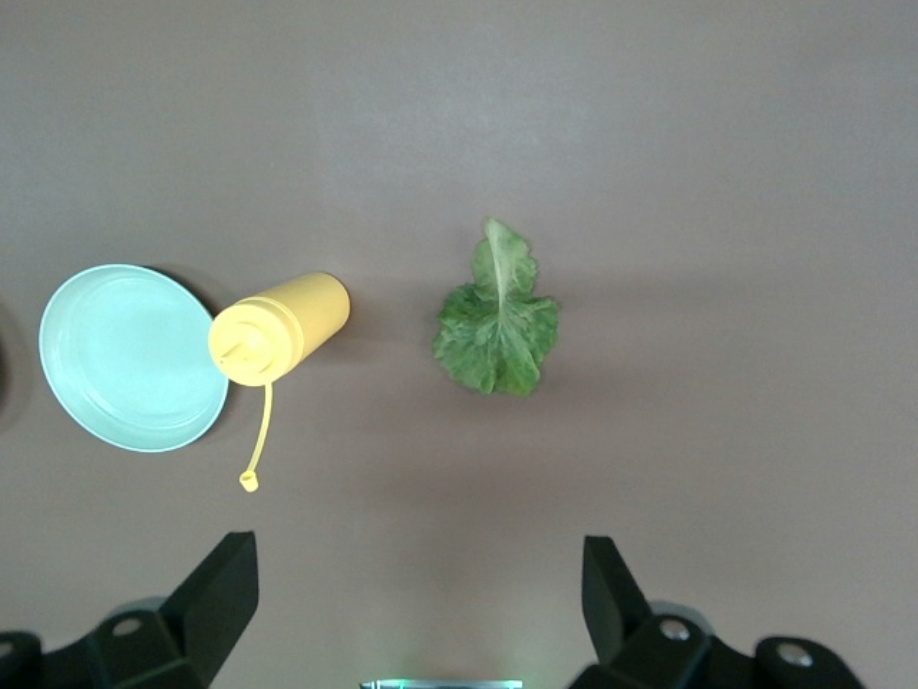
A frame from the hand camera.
Is the lettuce leaf at pixel 495,338 left or right of the fingertips from this viewpoint?
A) right B) left
A
The lettuce leaf at pixel 495,338 is fixed in place; which horizontal direction should the yellow squeeze bottle at pixel 268,330 be shifted to reach it?
A) right B) left
A
